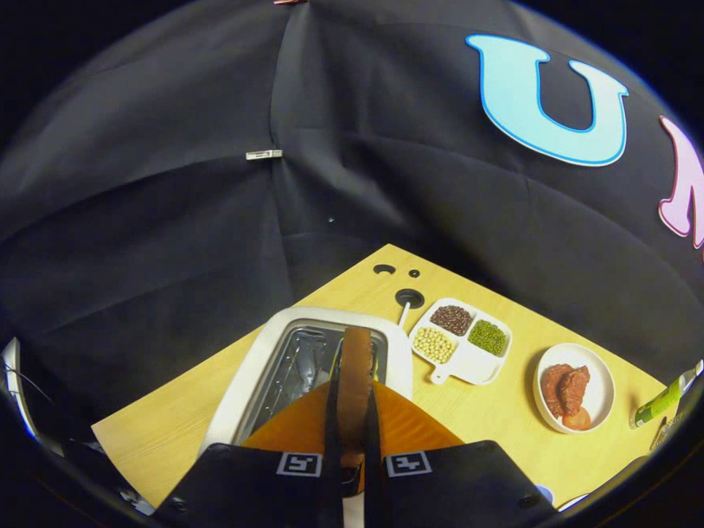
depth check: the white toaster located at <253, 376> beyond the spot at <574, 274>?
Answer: no
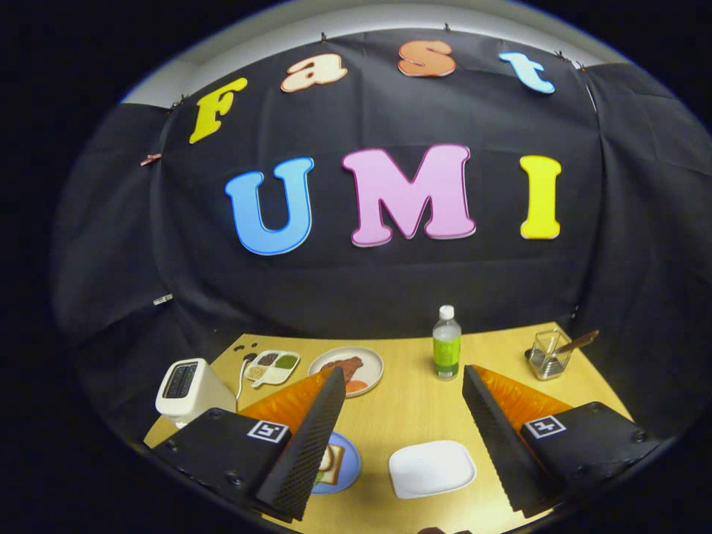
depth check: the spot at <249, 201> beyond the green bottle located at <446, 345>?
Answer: yes
